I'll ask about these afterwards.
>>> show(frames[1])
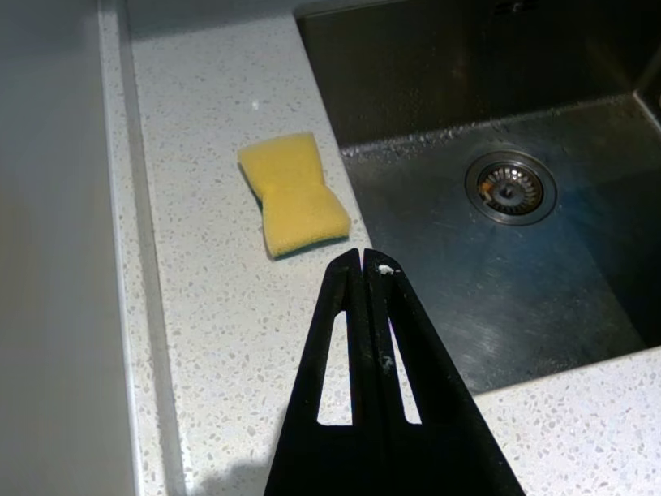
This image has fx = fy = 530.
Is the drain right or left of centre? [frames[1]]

right

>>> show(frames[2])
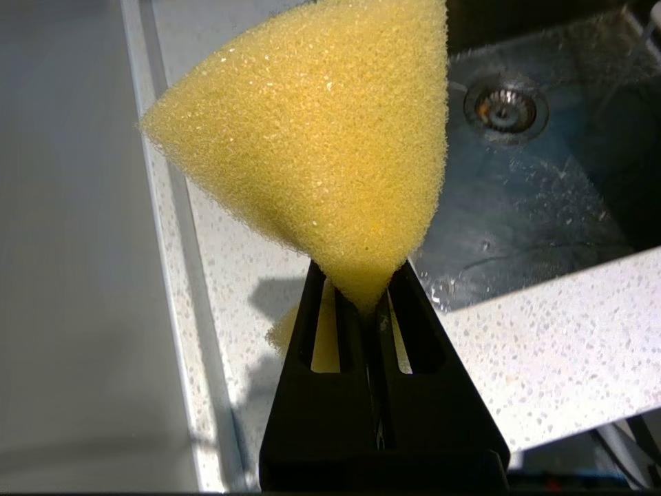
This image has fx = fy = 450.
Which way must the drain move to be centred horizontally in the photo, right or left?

left

